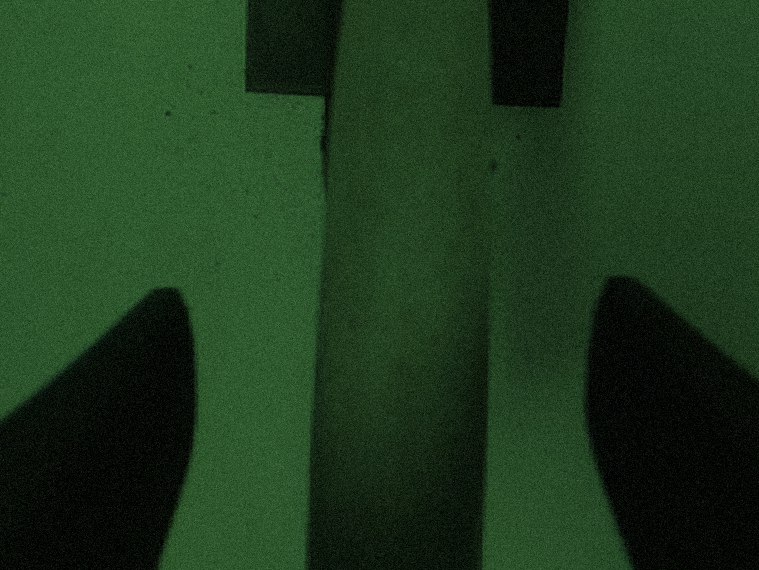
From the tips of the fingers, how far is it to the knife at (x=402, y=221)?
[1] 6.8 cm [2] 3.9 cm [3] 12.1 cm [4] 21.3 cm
2
